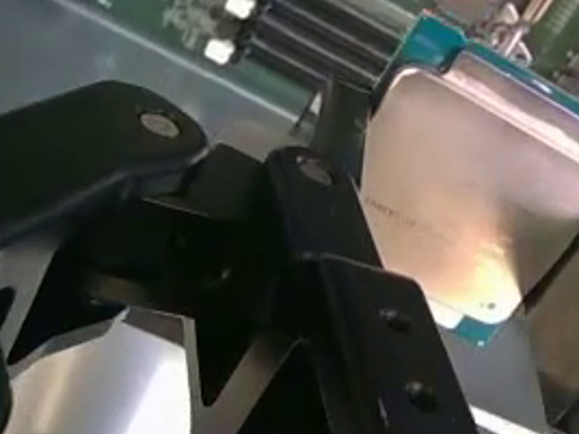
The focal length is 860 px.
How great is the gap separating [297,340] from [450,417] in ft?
0.065

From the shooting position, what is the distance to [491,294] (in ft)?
0.496

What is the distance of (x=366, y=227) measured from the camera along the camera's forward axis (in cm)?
10.4

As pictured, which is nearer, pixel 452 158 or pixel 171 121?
pixel 171 121

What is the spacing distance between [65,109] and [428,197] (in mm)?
62

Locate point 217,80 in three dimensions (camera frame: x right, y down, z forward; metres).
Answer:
(-0.028, -0.055, 0.353)

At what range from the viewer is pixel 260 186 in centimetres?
11.0

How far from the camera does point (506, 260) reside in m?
0.147

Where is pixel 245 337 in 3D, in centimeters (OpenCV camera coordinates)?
(-0.5, 1.4, 10.4)

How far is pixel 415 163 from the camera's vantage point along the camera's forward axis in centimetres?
13.9

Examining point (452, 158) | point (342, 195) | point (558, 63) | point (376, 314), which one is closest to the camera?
point (376, 314)

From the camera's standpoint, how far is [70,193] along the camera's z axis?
9.2cm

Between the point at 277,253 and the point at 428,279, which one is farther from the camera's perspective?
the point at 428,279

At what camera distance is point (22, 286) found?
91mm

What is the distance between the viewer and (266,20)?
0.342 meters

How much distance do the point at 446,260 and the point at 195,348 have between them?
58mm

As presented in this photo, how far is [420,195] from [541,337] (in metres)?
0.032

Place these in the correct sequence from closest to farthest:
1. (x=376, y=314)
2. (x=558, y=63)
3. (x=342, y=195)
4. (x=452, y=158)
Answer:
(x=376, y=314) < (x=342, y=195) < (x=452, y=158) < (x=558, y=63)

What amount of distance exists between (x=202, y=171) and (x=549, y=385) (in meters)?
0.065

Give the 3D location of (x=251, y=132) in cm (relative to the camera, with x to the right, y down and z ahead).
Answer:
(-0.5, -1.2, 12.7)

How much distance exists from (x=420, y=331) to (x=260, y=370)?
0.062ft

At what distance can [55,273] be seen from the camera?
0.102m

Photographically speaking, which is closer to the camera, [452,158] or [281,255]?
[281,255]
